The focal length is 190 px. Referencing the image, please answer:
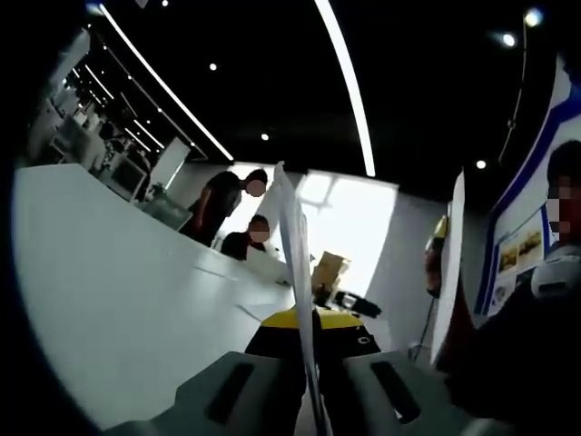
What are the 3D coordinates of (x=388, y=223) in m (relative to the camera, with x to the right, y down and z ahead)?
(1.216, 0.068, 2.628)

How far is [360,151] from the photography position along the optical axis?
309.0 cm

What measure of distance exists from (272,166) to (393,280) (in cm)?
338.0

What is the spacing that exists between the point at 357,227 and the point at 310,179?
1387 millimetres

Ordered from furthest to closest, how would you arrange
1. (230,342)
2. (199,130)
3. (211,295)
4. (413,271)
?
1. (199,130)
2. (413,271)
3. (211,295)
4. (230,342)

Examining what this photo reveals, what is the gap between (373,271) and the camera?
234.9 cm

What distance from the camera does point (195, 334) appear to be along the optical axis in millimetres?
161

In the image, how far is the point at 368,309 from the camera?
1.41 metres

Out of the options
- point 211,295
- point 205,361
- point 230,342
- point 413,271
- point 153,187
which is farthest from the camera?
point 153,187

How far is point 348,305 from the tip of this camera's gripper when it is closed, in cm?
115.9

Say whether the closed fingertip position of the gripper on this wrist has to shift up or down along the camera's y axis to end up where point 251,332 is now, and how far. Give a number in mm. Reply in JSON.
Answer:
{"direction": "down", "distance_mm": 128}

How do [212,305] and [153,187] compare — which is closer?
[212,305]

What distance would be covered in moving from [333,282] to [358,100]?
185.8 cm

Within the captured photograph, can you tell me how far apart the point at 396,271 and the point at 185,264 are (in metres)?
2.42

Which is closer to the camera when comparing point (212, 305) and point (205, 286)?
point (212, 305)

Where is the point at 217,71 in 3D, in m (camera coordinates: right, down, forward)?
(-1.528, -2.578, 2.332)

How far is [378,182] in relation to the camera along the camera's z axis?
10.103 ft

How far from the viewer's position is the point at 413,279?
208.5 centimetres

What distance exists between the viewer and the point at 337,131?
289.6 centimetres

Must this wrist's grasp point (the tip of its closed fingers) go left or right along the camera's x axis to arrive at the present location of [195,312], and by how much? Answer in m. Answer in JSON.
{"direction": "left", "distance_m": 0.153}

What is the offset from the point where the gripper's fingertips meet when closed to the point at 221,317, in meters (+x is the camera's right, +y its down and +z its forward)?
(-0.130, 0.104, 0.129)

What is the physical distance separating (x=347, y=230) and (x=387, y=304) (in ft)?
4.04

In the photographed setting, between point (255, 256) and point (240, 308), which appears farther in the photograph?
point (255, 256)

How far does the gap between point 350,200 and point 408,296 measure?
1.74m

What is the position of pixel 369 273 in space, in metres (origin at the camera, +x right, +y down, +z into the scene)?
(0.852, 0.716, 2.349)

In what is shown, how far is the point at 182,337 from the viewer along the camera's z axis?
139mm

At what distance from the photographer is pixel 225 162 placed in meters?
4.96
